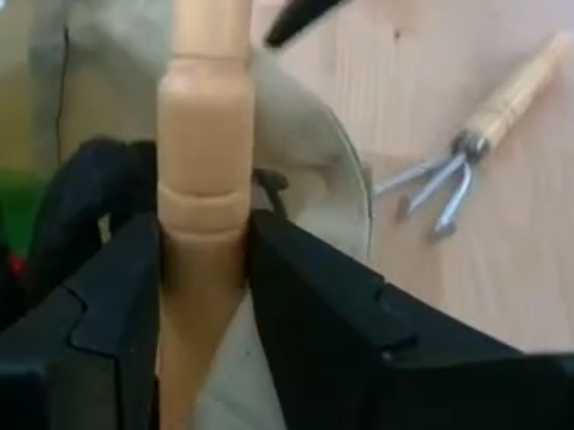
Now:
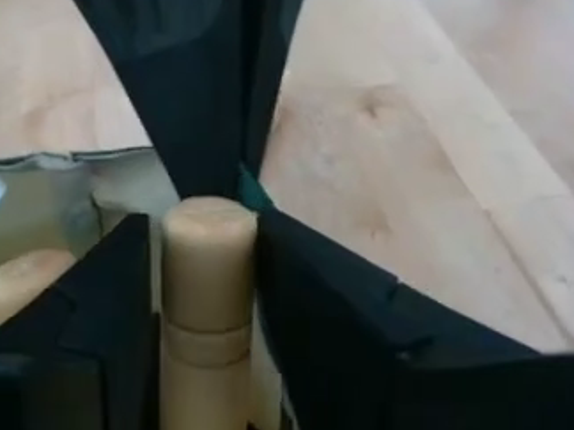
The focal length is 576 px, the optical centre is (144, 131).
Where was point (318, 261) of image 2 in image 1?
on the gripper
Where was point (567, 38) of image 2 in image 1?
out of view
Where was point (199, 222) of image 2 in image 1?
moved
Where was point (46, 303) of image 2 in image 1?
on the gripper
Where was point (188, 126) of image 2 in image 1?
moved
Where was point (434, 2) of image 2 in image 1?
out of view
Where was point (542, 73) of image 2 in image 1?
out of view
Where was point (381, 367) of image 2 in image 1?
on the gripper
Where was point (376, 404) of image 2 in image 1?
on the gripper
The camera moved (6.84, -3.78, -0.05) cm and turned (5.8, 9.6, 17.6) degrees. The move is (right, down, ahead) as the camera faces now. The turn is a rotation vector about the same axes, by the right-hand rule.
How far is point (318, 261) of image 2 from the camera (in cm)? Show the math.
Match in image 1: it moves with the camera, so can't triangulate
Depth by eye ≈ 8.1 cm
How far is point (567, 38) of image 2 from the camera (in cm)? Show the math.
Match in image 1: out of view, so can't triangulate
Depth by eye ≈ 35.7 cm
